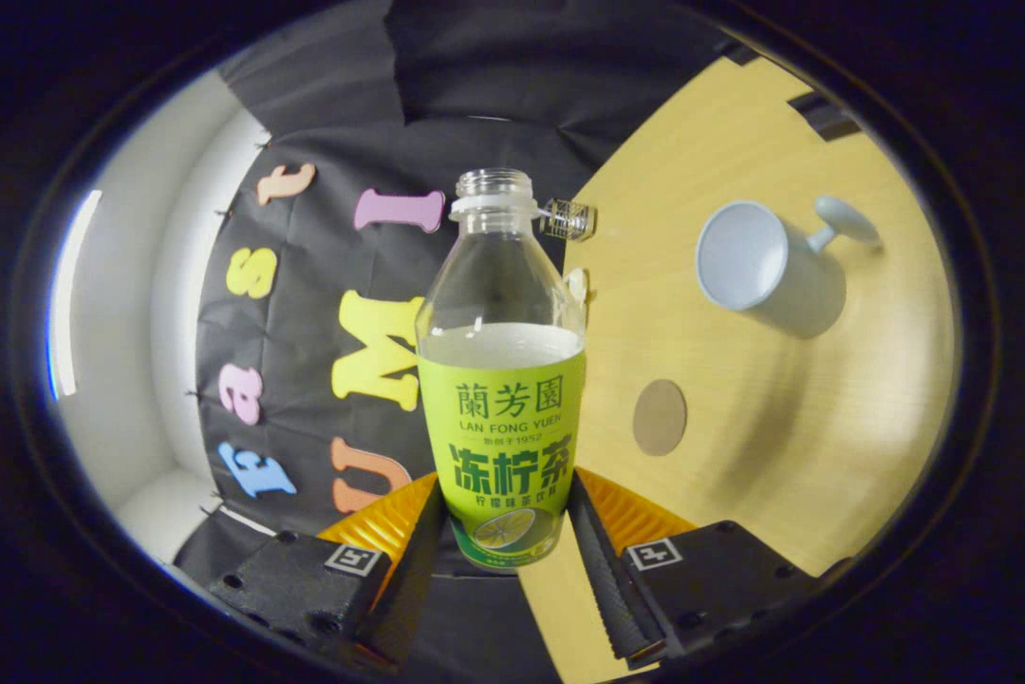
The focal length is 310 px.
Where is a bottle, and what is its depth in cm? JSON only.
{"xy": [501, 314], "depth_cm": 9.1}
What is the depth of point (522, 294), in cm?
9.3
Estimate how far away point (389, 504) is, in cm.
10.1
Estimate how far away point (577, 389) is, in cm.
10.7
